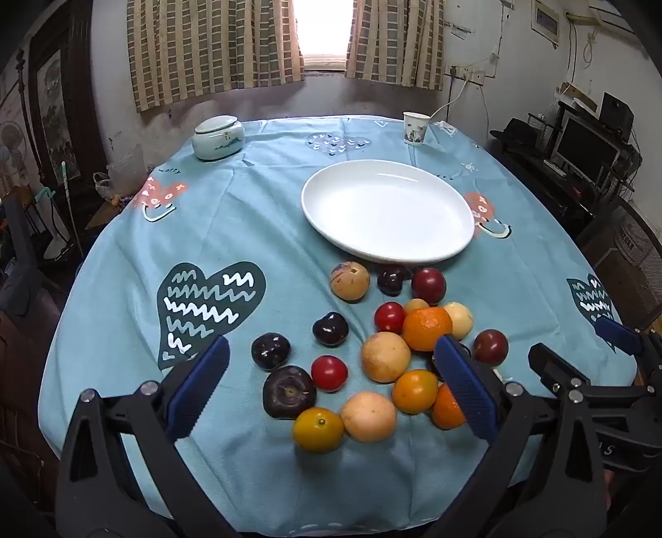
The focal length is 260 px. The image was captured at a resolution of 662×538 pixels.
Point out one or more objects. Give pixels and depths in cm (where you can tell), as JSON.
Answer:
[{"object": "empty white oval plate", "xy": [439, 207], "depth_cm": 38.7}, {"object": "lidded ceramic jar", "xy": [218, 137], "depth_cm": 49.2}, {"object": "monitor", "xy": [588, 144]}, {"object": "paper cup", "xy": [415, 128], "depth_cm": 56.8}]

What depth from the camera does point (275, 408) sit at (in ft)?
0.576

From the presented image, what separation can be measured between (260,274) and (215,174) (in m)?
0.311

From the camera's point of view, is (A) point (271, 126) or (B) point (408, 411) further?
(A) point (271, 126)

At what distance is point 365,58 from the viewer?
33.28 inches

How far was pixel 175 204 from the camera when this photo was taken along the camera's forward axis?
399 millimetres

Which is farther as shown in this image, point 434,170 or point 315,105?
point 315,105

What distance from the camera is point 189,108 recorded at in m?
0.995

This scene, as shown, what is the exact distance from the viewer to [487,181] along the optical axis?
465mm

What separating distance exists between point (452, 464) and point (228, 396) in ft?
0.685

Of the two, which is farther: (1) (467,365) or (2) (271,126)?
(2) (271,126)

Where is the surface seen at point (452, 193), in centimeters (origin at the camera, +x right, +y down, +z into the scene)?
(20.4, -11.7, 38.2)

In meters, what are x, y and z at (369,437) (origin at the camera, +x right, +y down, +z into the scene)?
(0.029, 0.134, 0.160)

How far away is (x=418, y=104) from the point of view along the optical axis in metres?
1.085

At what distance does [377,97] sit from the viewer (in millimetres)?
1071

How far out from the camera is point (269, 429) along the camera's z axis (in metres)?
0.176

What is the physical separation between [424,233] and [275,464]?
0.333 metres

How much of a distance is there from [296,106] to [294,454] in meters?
1.319
